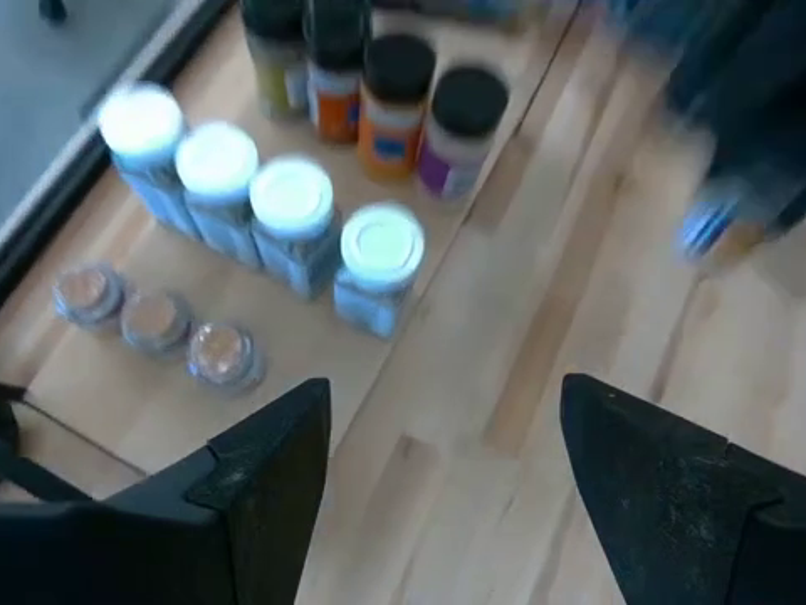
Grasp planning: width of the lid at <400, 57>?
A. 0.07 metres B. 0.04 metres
B. 0.04 metres
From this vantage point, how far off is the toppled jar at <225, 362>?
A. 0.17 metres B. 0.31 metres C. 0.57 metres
B. 0.31 metres
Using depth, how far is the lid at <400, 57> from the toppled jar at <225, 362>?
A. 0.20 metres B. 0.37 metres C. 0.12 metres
A. 0.20 metres
